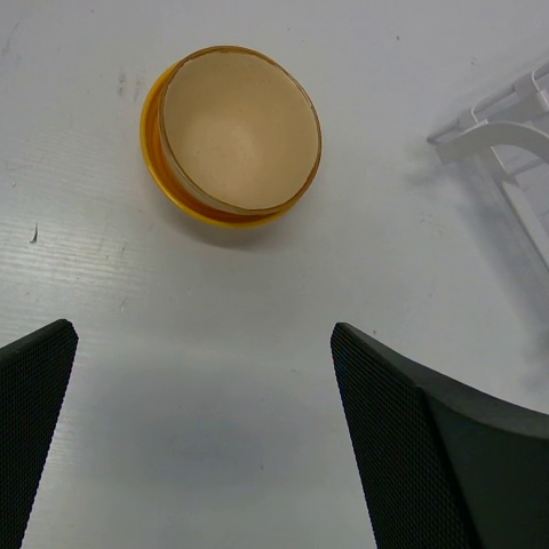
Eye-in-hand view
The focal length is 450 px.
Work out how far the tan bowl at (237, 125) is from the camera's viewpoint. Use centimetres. Close to 33.8 cm.
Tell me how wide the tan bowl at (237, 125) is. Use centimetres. Around 11.4 cm, I'd say.
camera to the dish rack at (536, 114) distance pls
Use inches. Somewhere near 12.0 in.
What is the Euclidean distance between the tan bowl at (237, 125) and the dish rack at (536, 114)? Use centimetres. Around 20.8 cm, point to point.
